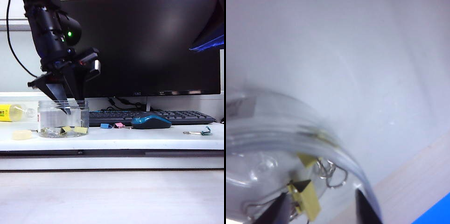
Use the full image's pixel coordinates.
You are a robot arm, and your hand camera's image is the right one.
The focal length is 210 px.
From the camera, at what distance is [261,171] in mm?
125

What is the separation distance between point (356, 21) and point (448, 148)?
0.715ft

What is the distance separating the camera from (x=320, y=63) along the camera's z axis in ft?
0.423

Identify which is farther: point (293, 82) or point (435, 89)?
point (435, 89)

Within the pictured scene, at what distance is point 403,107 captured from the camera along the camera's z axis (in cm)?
15.8

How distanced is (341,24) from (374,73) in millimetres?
38

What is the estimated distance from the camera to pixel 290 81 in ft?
0.414

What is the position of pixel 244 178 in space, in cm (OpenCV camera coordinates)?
(-5.4, 3.8, 12.3)

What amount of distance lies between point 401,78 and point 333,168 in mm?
79

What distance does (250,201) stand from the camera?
128 millimetres

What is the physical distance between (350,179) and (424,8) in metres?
0.131

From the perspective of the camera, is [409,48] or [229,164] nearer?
[229,164]

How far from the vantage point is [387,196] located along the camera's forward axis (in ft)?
0.862

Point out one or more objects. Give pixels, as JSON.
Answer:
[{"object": "round transparent plastic box", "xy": [260, 154]}]

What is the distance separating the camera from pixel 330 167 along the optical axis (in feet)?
0.464

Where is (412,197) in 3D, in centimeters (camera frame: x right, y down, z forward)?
(9.7, 11.2, 27.7)

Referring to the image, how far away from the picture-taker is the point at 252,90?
0.121m

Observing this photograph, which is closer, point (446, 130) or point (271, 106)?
point (271, 106)
